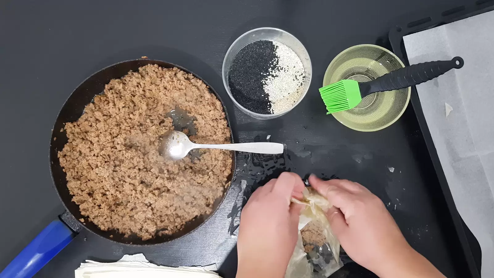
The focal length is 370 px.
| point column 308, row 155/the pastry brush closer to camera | The pastry brush |
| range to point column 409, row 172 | 57 cm |
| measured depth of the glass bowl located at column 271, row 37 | 57 cm |
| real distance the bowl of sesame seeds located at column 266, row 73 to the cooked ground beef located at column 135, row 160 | 23 cm |
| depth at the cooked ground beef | 53 cm |
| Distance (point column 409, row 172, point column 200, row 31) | 39 cm |
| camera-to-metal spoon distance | 53 cm |
